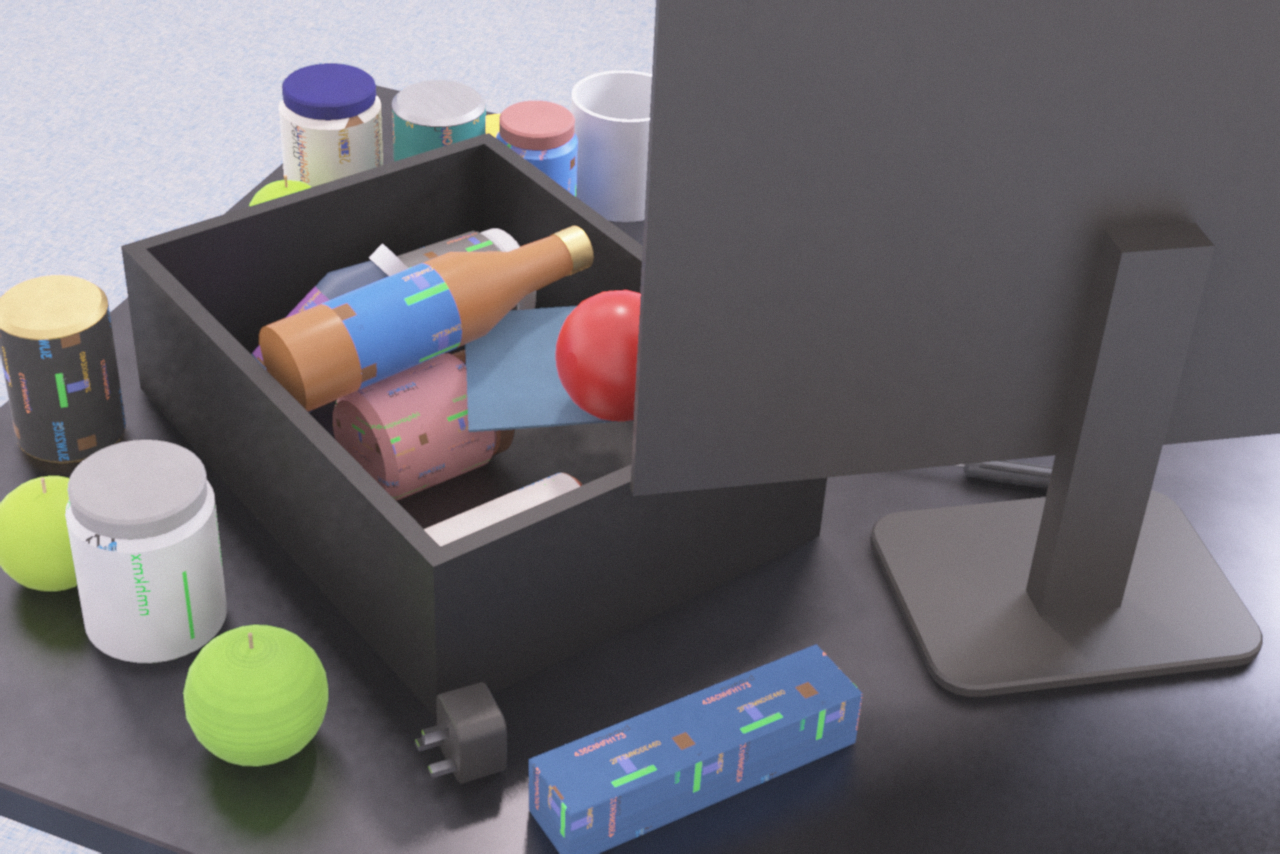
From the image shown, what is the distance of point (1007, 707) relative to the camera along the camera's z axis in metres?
1.173

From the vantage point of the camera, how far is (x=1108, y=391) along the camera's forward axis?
1122 mm

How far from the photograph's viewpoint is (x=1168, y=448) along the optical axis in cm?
138.9

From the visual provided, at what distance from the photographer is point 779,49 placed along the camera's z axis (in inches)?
38.32

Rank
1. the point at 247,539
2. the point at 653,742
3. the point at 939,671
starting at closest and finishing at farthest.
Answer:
the point at 653,742, the point at 939,671, the point at 247,539

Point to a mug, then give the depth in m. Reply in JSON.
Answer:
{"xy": [613, 142], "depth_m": 1.563}

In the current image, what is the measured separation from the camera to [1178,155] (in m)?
1.063

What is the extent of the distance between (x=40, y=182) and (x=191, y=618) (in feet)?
7.752

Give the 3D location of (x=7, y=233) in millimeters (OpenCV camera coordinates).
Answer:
(-1043, -319, 3194)

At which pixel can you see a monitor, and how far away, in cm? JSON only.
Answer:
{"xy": [974, 297], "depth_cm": 109.4}

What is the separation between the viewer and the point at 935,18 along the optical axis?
981 mm

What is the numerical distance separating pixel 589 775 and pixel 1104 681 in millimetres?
342

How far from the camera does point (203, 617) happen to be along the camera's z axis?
116.6 cm

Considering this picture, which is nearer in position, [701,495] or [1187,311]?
[1187,311]

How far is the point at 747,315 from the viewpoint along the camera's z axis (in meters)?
1.069

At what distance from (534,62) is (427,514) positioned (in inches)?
102.40

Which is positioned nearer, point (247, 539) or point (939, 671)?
point (939, 671)

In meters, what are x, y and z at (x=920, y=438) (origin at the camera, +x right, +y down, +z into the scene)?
(0.167, 0.007, 1.149)

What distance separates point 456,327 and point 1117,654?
0.467 m
